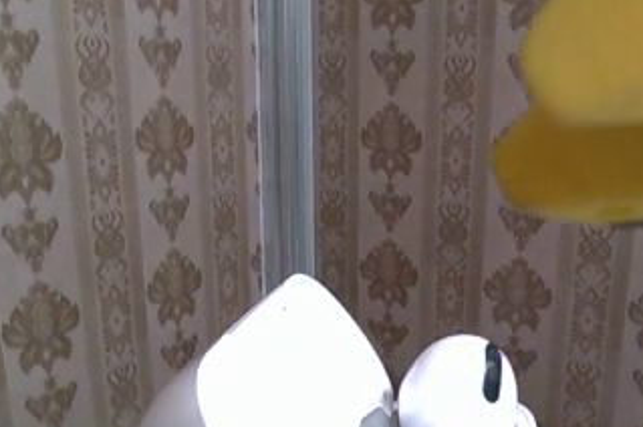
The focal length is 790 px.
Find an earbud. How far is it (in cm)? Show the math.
Pixel: (456, 405)
Edges: (398, 404), (517, 404)
Size in the image = 517 - 398 = 119 px
Physical size ≈ 1.4 cm
Depth = focal length × physical size / size in the image = 790 × 1.4 / 119 = 9.3 cm
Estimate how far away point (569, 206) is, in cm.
17.7
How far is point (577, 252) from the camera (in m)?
0.710
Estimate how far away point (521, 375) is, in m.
0.768
